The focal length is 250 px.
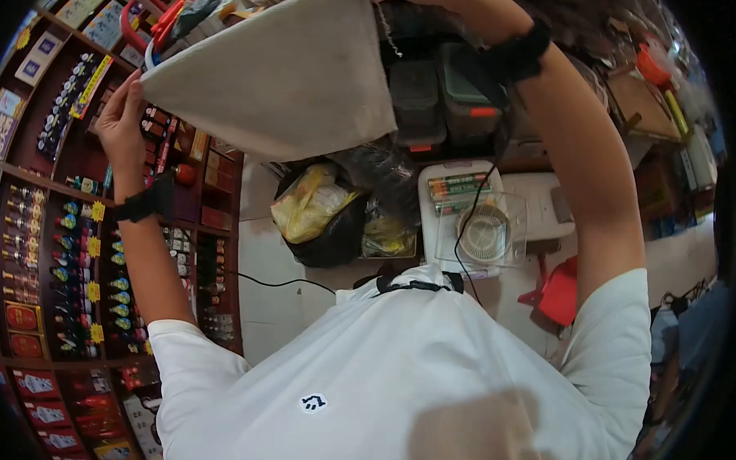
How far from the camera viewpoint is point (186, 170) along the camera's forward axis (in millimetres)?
1435

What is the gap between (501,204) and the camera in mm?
885

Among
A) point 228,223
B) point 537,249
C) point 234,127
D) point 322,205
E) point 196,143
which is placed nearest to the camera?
point 234,127

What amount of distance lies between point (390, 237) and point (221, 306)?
1.50 meters

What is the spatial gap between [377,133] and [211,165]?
1.75 meters

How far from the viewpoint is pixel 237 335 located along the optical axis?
173.7cm

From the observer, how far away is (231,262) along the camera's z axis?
176.9cm

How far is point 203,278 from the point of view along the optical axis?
1.56 m

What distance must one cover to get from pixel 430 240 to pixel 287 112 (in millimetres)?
741

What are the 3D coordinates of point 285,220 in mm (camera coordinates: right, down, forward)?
(-367, -40, 1088)

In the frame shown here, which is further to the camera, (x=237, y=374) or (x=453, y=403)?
(x=237, y=374)

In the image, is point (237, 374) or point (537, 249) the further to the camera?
point (537, 249)

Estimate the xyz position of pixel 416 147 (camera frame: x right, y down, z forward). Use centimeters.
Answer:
(20.5, -34.0, 99.1)

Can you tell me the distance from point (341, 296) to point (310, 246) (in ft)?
1.90

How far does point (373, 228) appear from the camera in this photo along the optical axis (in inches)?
45.57

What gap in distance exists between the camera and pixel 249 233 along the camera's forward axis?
179.0 cm

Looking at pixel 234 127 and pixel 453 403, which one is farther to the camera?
pixel 234 127

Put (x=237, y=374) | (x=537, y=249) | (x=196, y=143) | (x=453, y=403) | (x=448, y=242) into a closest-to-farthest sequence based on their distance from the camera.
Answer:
(x=453, y=403) < (x=237, y=374) < (x=448, y=242) < (x=537, y=249) < (x=196, y=143)

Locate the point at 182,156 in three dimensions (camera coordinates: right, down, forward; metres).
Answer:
(-1.315, -0.525, 1.376)

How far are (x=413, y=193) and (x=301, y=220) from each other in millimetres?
487

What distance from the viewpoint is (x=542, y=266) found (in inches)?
47.07

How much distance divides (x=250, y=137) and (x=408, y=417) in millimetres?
463

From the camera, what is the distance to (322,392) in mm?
204
